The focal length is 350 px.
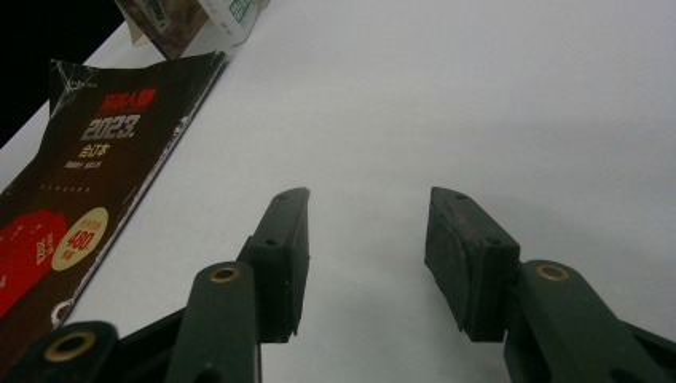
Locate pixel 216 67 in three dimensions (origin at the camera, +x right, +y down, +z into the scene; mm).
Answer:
(-92, -94, 262)

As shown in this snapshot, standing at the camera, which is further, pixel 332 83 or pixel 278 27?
pixel 278 27

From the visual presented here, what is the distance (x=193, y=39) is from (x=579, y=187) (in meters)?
0.349

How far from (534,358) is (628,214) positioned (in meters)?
0.067

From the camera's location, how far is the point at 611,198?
10.6 centimetres

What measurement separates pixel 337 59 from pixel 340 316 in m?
0.153

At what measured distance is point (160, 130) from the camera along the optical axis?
250mm

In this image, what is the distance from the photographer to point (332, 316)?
0.123 m

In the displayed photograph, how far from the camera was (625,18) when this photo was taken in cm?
13.9

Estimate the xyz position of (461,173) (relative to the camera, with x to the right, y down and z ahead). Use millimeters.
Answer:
(47, -7, 133)

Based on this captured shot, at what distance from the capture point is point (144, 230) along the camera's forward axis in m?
0.200

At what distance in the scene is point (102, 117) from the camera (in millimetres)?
304

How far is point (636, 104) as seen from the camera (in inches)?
4.66

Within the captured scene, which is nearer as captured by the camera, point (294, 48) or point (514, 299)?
point (514, 299)

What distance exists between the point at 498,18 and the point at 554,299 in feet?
0.519

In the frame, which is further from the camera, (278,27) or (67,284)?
(278,27)

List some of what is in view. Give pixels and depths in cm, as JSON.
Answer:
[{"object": "black magazine", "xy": [96, 174], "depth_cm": 25.6}]

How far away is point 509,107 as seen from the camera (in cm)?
14.0
